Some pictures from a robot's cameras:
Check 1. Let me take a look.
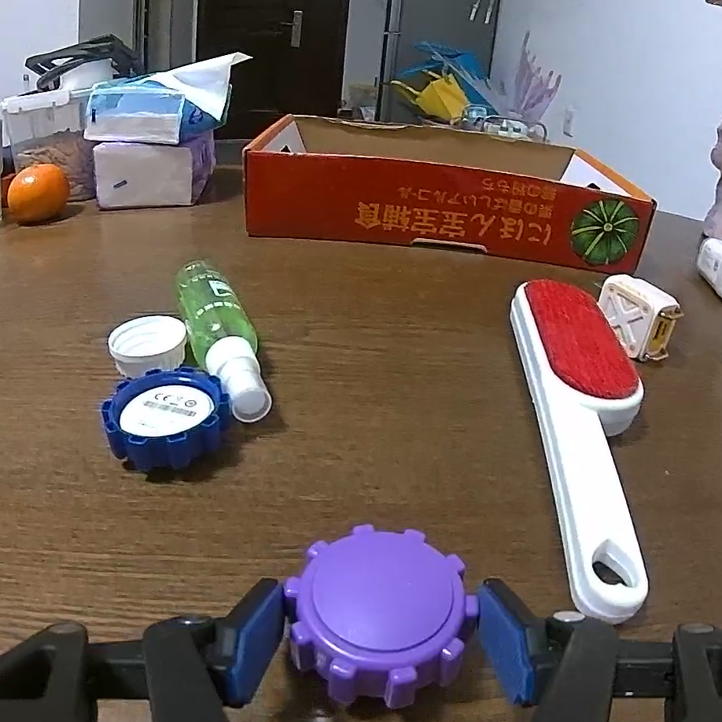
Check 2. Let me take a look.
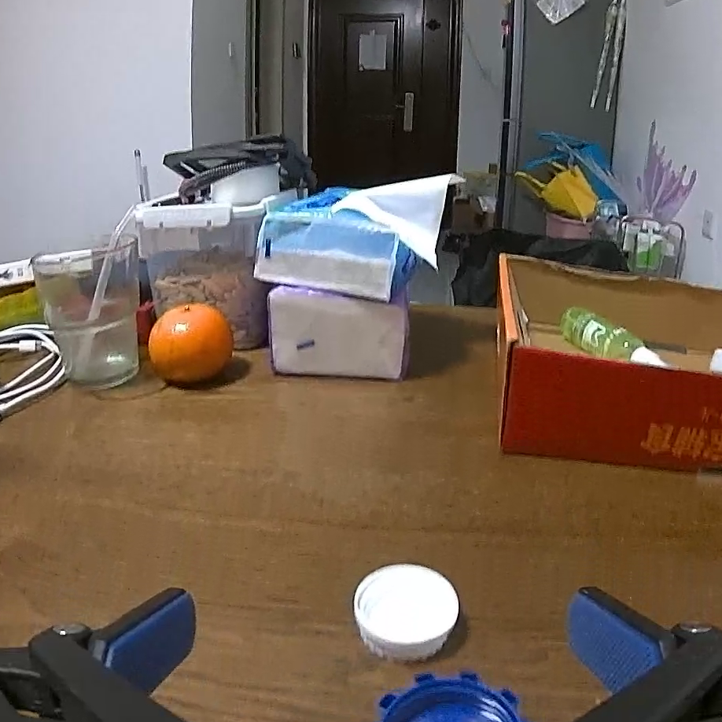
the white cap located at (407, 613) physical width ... 41 mm
